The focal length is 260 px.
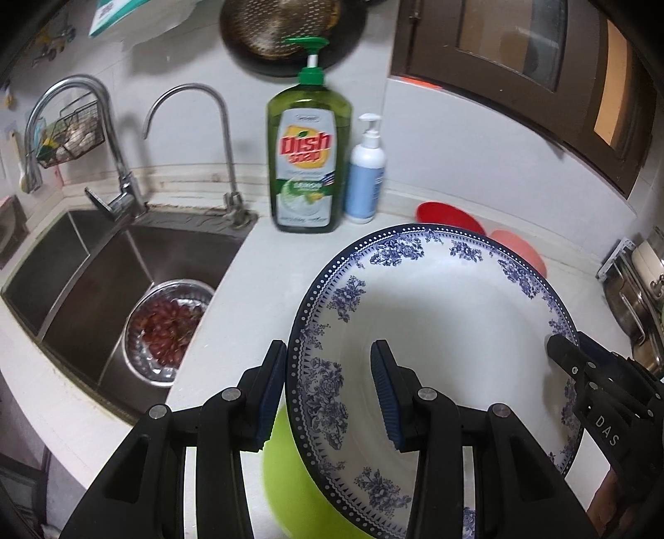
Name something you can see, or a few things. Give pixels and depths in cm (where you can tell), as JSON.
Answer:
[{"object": "white pump bottle", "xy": [367, 174], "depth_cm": 34.6}, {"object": "sink", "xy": [96, 270]}, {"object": "green dish soap bottle", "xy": [307, 162], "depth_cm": 29.6}, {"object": "lime green bowl", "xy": [299, 489], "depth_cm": 16.1}]

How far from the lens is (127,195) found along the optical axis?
1.233 feet

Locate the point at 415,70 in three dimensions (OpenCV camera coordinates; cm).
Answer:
(14.7, -36.0, 30.4)

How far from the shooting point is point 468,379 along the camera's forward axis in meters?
0.141

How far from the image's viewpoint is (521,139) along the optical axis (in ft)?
0.970

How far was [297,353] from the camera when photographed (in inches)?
4.51

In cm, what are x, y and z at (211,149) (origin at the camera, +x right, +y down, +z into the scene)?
(-22.8, -25.6, 40.8)

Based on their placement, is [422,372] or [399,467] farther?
[422,372]

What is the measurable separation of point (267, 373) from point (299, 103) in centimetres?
28.6

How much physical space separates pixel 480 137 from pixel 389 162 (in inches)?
6.72

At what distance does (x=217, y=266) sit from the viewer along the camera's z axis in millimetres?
459

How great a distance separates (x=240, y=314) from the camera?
0.936 feet

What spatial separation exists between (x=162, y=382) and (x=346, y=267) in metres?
0.408

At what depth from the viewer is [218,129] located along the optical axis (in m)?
0.375

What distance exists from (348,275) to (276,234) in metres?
0.261

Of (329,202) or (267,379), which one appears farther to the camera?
(329,202)

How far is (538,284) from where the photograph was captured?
15.6 cm
